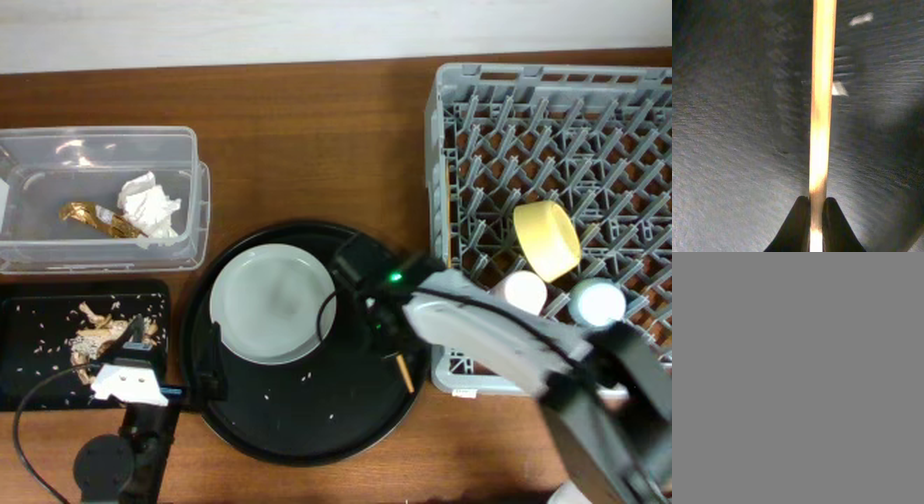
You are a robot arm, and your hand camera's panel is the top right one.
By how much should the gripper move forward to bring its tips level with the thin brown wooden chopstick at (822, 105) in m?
0.009 metres
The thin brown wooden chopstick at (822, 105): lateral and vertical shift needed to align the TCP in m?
right by 0.003 metres; up by 0.042 metres
